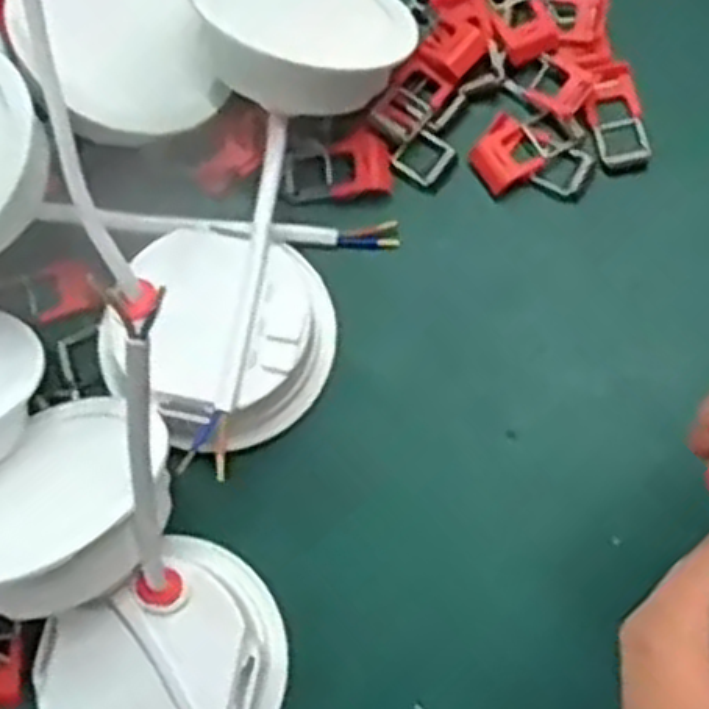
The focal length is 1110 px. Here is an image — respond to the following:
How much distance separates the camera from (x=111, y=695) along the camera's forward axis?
31.8 cm

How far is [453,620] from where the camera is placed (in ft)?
1.100

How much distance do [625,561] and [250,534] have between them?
0.113m

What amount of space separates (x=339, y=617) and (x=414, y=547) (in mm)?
30

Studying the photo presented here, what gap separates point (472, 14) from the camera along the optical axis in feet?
1.205

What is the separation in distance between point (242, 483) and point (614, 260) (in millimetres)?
137

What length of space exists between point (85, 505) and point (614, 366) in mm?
163

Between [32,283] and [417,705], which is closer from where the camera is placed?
[417,705]

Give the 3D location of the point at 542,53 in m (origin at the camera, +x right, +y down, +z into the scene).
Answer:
(0.064, -0.102, 0.367)

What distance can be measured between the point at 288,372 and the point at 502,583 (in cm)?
9.0

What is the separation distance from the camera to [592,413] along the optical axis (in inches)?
13.54

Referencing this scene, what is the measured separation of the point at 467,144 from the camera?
0.365m

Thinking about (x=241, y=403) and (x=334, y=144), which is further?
(x=334, y=144)

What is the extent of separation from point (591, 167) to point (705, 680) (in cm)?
19.3

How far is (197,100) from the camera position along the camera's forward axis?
0.358 m

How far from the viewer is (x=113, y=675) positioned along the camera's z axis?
0.320 m

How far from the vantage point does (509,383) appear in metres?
0.350

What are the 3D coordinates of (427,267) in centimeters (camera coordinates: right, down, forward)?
(2.4, -2.8, 35.9)

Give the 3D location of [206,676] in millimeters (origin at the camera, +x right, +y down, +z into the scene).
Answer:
(-40, 88, 313)

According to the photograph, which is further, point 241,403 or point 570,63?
point 570,63

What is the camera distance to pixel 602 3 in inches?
14.47
